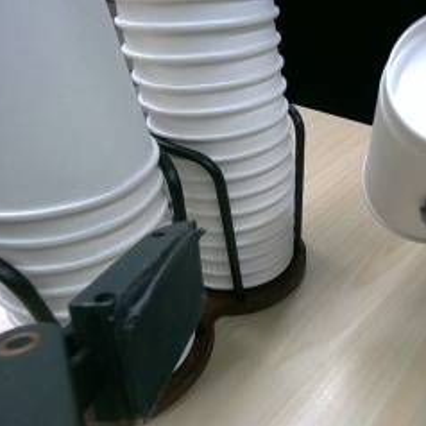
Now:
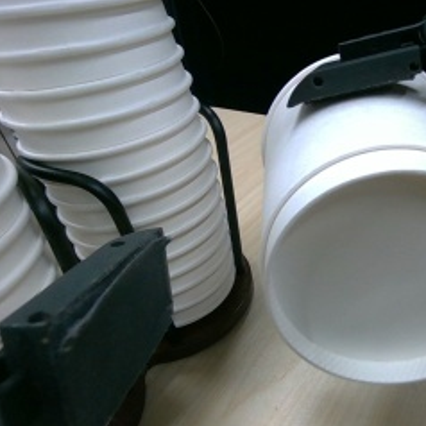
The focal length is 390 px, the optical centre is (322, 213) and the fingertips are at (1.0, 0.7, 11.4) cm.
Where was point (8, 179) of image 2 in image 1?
[154, 155]
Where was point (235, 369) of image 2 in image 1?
[288, 328]
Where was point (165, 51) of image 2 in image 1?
[271, 61]
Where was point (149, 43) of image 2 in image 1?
[262, 55]
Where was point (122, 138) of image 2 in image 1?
[232, 128]
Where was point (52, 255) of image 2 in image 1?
[171, 214]
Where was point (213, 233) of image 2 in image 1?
[284, 213]
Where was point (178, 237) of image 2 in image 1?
[258, 212]
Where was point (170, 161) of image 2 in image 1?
[263, 150]
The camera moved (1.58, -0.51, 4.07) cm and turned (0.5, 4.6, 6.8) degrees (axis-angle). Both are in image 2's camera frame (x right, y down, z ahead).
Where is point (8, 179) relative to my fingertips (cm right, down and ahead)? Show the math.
Match in image 1: (154, 155)
Lens distortion: small
Without the rotation = (154, 155) rotated by (-0.5, -4.6, -6.8) degrees = (110, 179)
Disparity in x = 110 - 8 = 102 px
Pixels from centre = 110 - 322 = -212 px
Depth = (focal length * move right - pixels from centre * move ahead) / disparity = (390 * 1.58 - (-212) * 4.07) / 102 = (616.2 - (-862.84)) / 102 = 1479.04 / 102 = 14.5 cm
Right of the camera = (x - centre x) * depth / focal length = (8 - 322) * 14.5 / 390 = -11.7 cm
Down from the camera = (y - centre y) * depth / focal length = (179 - 213) * 14.5 / 390 = -1.3 cm
Offset = (right, down, depth) - fingertips = (-11.7, -1.3, 14.5) - (1.0, 0.7, 11.4) = (-12.7, -2.0, 3.1) cm
If I closed now, would that point be between the fingertips? no
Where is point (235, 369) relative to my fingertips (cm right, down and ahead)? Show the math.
Match in image 1: (288, 328)
Lens distortion: small
Without the rotation = (288, 328) rotated by (-0.5, -4.6, -6.8) degrees = (270, 338)
Disparity in x = 270 - 235 = 35 px
Pixels from centre = 270 - 322 = -52 px
Depth = (focal length * move right - pixels from centre * move ahead) / disparity = (390 * 1.58 - (-52) * 4.07) / 35 = (616.2 - (-211.64)) / 35 = 827.84 / 35 = 23.7 cm
Right of the camera = (x - centre x) * depth / focal length = (235 - 322) * 23.7 / 390 = -5.3 cm
Down from the camera = (y - centre y) * depth / focal length = (369 - 213) * 23.7 / 390 = 9.5 cm
Offset = (right, down, depth) - fingertips = (-5.3, 9.5, 23.7) - (1.0, 0.7, 11.4) = (-6.3, 8.8, 12.3) cm
If I closed now, would that point be between the fingertips? no
